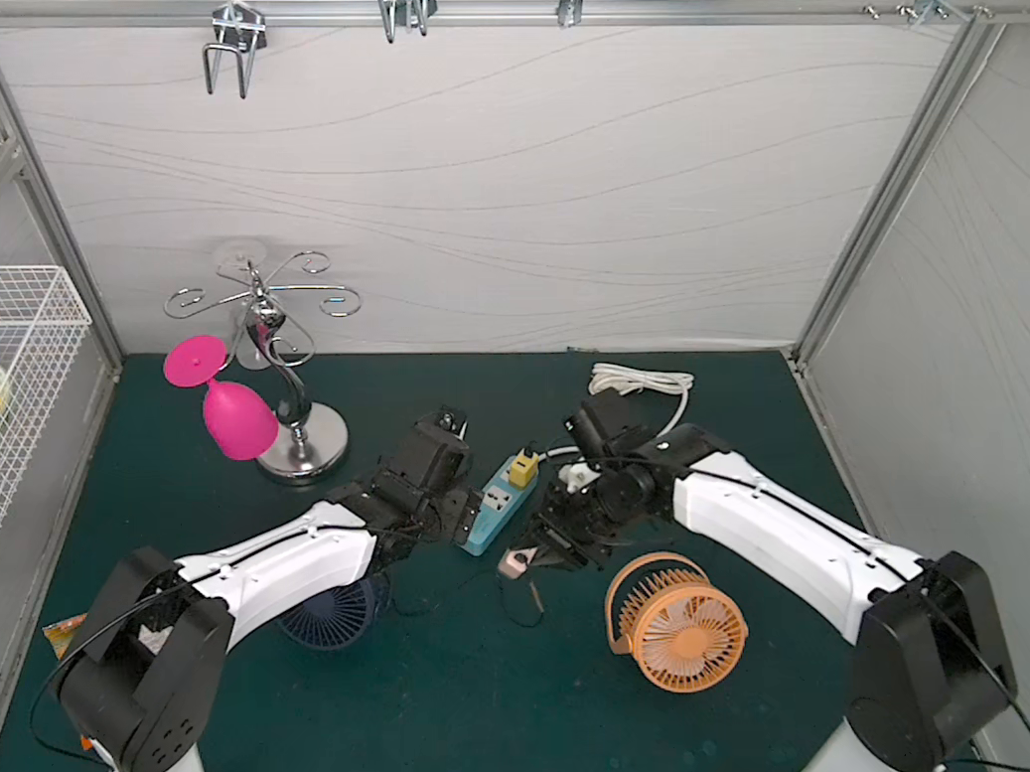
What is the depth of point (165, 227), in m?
1.071
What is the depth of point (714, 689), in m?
0.834
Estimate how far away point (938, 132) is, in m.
0.943
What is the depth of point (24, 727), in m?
0.845
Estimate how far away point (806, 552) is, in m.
0.520
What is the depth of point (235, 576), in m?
0.518
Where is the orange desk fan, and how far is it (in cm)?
(683, 631), 82.3 cm
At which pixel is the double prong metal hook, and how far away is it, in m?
(239, 26), 0.802 m
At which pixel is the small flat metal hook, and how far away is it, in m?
(569, 6), 0.800 m
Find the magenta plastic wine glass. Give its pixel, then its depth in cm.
(239, 422), 92.7 cm
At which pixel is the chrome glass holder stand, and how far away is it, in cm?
(311, 439), 111.9 cm
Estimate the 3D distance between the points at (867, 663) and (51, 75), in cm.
106.0
